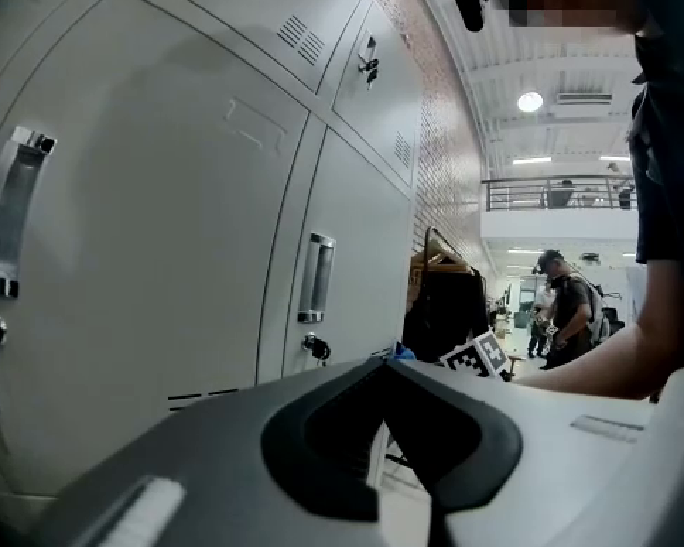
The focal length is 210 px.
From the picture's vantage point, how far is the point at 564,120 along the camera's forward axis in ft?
7.298

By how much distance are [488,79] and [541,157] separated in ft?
7.505

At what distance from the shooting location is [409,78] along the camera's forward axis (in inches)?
16.30

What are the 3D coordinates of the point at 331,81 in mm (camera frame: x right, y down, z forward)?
(-27, -272, 241)

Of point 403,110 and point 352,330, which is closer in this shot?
point 352,330

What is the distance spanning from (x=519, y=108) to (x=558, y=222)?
2.502 m

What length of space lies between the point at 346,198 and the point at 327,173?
0.047 meters

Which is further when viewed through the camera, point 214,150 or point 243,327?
point 243,327

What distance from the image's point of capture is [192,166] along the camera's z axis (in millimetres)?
149

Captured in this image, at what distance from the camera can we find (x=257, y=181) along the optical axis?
19.3cm

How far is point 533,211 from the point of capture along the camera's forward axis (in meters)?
3.106

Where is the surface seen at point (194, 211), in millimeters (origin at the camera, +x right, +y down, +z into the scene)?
(-120, -47, 156)

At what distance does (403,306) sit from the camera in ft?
1.418

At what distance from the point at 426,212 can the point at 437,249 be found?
2.050 feet

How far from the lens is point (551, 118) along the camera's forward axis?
2384 mm

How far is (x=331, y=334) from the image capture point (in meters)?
0.283

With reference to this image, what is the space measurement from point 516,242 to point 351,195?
4.700 m

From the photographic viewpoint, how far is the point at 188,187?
0.150 m

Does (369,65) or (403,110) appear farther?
(403,110)

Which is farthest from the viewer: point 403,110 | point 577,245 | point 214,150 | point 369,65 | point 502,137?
point 502,137

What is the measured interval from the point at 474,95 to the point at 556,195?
2.701m

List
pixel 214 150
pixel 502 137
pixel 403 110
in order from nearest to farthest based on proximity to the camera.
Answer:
pixel 214 150, pixel 403 110, pixel 502 137

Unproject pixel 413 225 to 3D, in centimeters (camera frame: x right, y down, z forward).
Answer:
(16.1, -11.0, 45.7)
